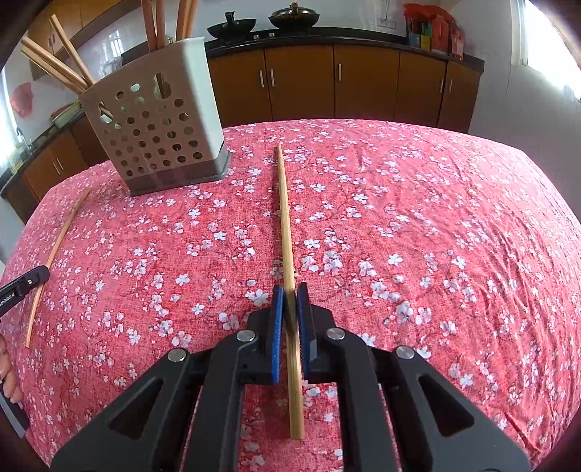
Query: What is the true 3D distance from pixel <432, 218> to the perforated grey holder seen at <157, 123>?
A: 0.256 m
B: 0.875 m
C: 1.617 m
D: 0.474 m
Result: A
Query: camera to the perforated grey holder seen at <157, 123> distance pls
A: 0.158 m
B: 0.440 m
C: 0.095 m
D: 0.264 m
Result: A
Query: Which is farther out, pixel <155, 65> or pixel <401, 76>?
A: pixel <155, 65>
B: pixel <401, 76>
Result: B
